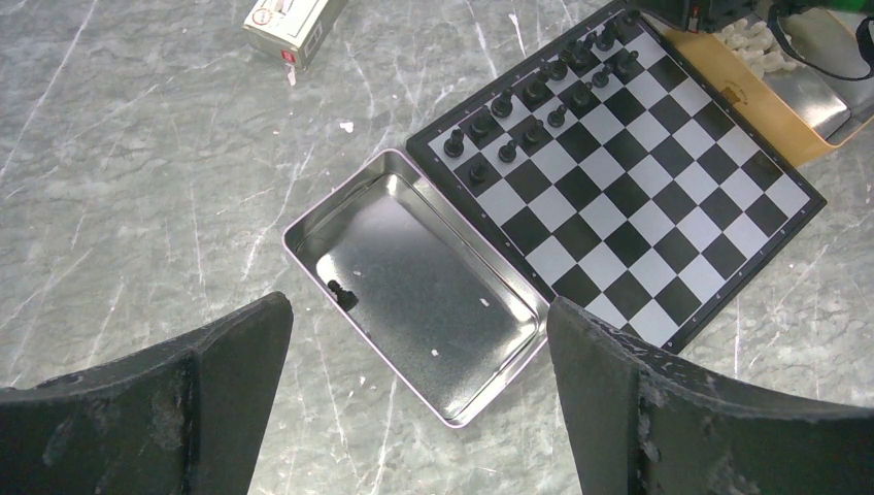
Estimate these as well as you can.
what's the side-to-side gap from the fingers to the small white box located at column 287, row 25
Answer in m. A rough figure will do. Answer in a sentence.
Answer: I need to move sideways to line up with the small white box located at column 287, row 25, and the move is 0.13 metres left.
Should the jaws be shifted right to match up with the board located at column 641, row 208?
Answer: Yes
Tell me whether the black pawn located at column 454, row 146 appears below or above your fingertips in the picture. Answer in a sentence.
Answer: The black pawn located at column 454, row 146 appears above the fingertips in the picture.
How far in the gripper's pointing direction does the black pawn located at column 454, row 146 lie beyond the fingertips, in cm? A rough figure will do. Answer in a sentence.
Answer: The forward distance from the fingertips along the gripper's pointing direction to the black pawn located at column 454, row 146 is 23 centimetres.
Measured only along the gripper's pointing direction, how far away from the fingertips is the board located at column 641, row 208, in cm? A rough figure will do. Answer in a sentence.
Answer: The along-axis distance from the fingertips to the board located at column 641, row 208 works out to 20 centimetres.
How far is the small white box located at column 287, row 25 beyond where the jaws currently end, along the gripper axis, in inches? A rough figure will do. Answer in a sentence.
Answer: Only counting the approach direction, the small white box located at column 287, row 25 is forward of the fingertip plane by 12 inches.
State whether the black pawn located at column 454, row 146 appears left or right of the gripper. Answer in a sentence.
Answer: Relative to the gripper, the black pawn located at column 454, row 146 is on the right.
